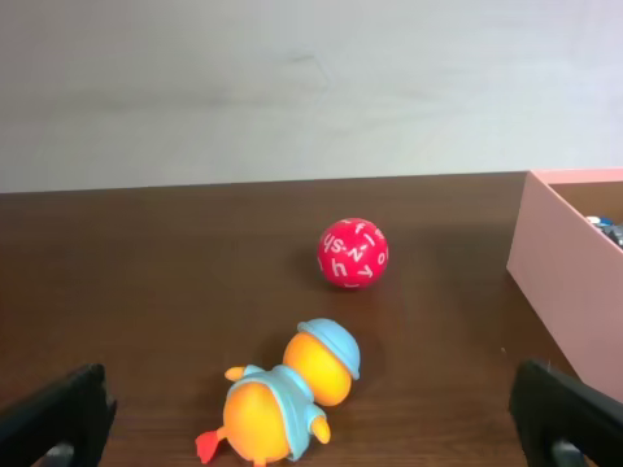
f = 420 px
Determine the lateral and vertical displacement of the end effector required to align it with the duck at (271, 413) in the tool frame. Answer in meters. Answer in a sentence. To center the duck at (271, 413) on the tool axis, the gripper moves 0.024 m left and 0.123 m down.
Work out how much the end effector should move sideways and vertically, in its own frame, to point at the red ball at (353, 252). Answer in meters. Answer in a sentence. Move the gripper 0.034 m right and 0.104 m down.
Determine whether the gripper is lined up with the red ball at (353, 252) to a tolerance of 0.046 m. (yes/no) no
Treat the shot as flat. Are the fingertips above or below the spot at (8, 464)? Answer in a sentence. The fingertips appear above the spot at (8, 464) in the shot.
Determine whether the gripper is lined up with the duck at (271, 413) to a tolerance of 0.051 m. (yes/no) no
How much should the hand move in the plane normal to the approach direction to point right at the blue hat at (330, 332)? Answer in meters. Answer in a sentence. To center the blue hat at (330, 332) on the tool axis, the gripper moves 0.011 m right and 0.114 m down.
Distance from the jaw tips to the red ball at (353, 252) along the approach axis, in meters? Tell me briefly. Close to 0.254 m.
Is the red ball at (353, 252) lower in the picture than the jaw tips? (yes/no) No.
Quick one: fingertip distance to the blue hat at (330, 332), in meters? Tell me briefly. About 0.195 m straight-line.
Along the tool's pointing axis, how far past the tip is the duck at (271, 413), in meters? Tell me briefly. Roughly 0.098 m.
